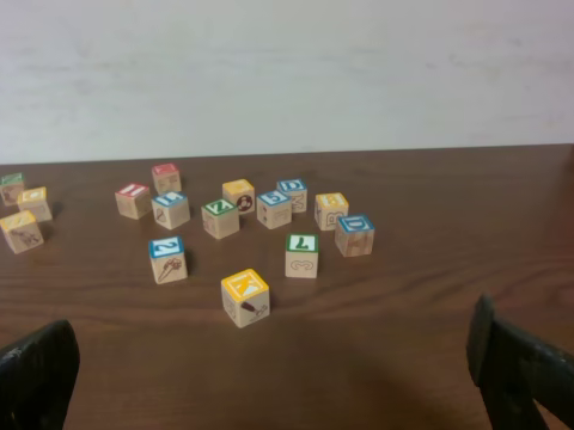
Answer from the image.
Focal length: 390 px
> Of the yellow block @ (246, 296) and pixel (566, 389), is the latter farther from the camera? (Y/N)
N
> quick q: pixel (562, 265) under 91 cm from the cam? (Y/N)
Y
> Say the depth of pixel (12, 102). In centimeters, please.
It's about 53.9 cm away.
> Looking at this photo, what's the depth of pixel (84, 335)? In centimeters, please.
Around 30.4 cm.
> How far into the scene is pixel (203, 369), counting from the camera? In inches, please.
11.0 in.
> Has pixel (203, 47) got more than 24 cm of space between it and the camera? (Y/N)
Y
